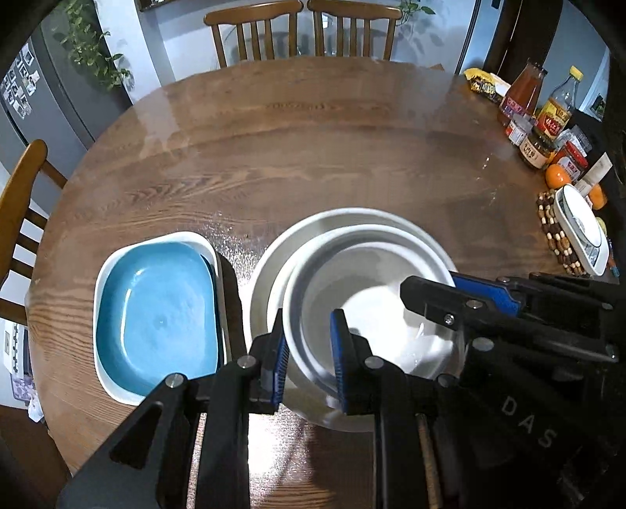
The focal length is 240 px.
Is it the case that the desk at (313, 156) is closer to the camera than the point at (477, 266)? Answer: No
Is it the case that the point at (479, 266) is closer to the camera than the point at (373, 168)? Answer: Yes
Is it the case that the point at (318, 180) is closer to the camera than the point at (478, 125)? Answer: Yes
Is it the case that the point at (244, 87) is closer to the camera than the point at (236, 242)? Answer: No
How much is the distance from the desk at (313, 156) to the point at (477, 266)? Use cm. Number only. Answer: 22.1
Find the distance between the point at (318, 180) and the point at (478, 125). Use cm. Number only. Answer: 35.9
